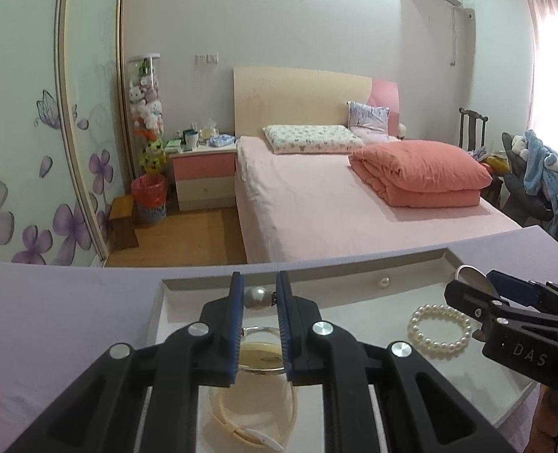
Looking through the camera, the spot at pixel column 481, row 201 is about 125.0 centimeters away.
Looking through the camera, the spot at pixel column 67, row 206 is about 97.0 centimeters away.
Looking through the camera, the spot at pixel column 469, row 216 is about 107.8 centimeters away.
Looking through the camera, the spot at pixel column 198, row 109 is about 181.1 centimeters away.
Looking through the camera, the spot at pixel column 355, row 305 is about 24.6 centimeters away.
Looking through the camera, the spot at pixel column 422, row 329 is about 21.5 centimeters away.
